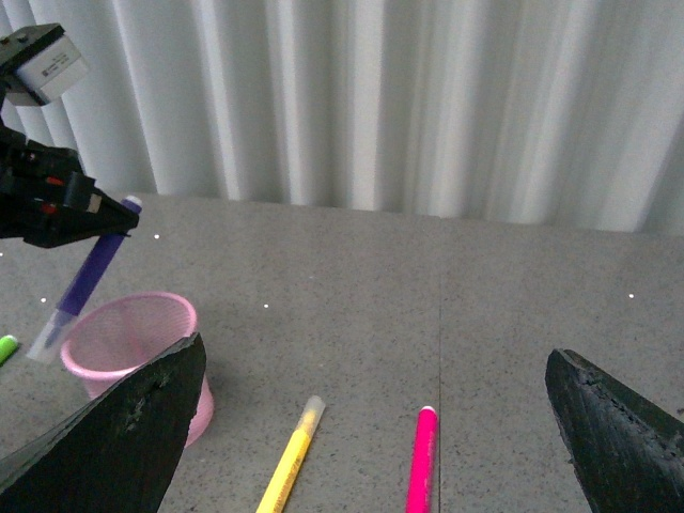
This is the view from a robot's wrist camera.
[request] If this photo were flipped top to bottom, would the yellow marker seen at 283,478 appear to the left or right of the purple pen seen at 46,346?
[reply] right
[request] Pushing a blind up over this picture from the bottom, which disappears first: the yellow marker seen at 283,478 or the pink cup seen at 131,328?
[reply] the yellow marker
[request] After a quarter turn clockwise of the image, which of the yellow marker seen at 283,478 or the purple pen seen at 46,346 lies closer to the left edge?
[reply] the yellow marker
[request] Suppose the image is a map with north at the bottom. Is the pink pen seen at 425,430 north of the purple pen seen at 46,346?
[reply] yes
[request] If the gripper drifted off the pink cup seen at 131,328 and ended up over the yellow marker seen at 283,478, which way did it drift, right or left?
[reply] right
[request] To get the pink pen seen at 425,430 sliding away from the pink cup seen at 131,328, which side of it do I hit, left or right, camera view?
[reply] left
